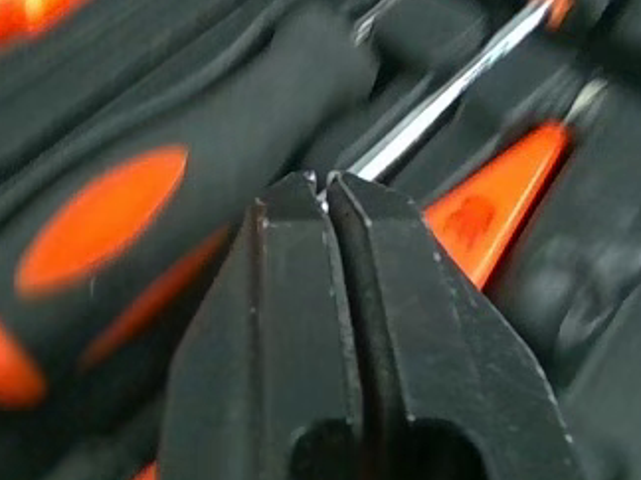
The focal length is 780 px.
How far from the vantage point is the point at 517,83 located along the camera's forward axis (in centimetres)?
14.7

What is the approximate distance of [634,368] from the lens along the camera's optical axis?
135 mm

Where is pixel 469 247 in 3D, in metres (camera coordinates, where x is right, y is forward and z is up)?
(0.024, 0.132, -0.001)

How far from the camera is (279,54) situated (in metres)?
0.139

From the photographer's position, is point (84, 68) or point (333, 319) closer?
point (333, 319)

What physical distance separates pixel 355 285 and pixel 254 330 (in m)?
0.010

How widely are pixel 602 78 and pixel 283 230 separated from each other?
0.111 m

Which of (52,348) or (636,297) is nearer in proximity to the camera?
(52,348)

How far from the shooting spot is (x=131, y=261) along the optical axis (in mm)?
118

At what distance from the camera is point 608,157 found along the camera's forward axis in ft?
0.471

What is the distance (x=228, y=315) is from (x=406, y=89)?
90mm

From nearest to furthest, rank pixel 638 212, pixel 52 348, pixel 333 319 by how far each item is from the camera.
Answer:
1. pixel 333 319
2. pixel 52 348
3. pixel 638 212

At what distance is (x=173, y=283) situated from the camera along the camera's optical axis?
0.122 meters

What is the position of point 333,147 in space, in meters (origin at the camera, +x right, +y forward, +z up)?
(0.002, 0.138, 0.016)

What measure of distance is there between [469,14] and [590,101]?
1.12 inches

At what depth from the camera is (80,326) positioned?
11.5 cm

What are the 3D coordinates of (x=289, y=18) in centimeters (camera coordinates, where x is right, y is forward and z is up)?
(-0.6, 14.5, 4.2)

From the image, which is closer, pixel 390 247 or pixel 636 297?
pixel 390 247

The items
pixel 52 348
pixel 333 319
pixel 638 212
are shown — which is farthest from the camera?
pixel 638 212

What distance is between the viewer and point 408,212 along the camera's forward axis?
75 mm

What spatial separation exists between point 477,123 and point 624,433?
5.7 cm

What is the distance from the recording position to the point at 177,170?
0.124 meters
